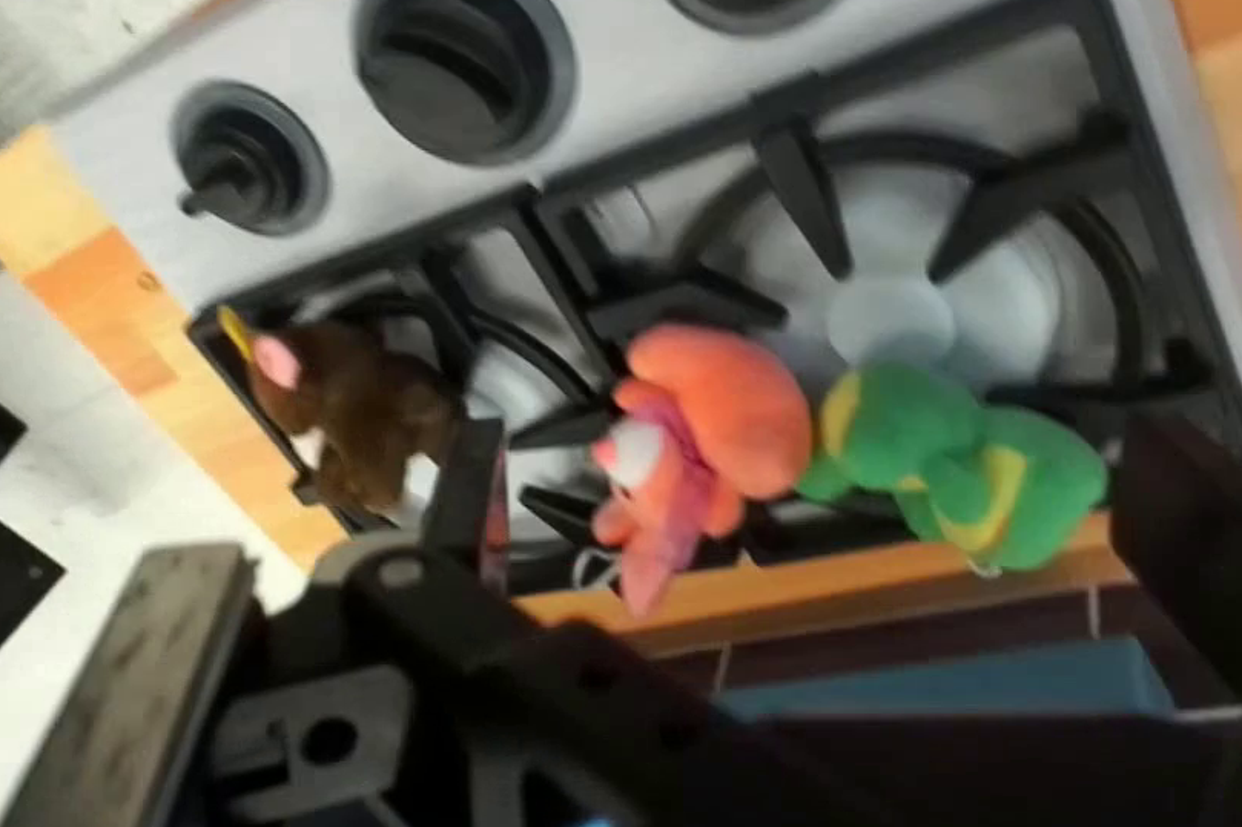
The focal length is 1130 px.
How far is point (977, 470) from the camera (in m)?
0.236
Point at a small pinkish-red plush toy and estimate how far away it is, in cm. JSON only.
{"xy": [705, 450], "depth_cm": 26.9}
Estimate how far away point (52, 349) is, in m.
1.398
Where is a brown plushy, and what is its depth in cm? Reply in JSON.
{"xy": [344, 388], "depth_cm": 30.3}
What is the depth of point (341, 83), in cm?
29.7
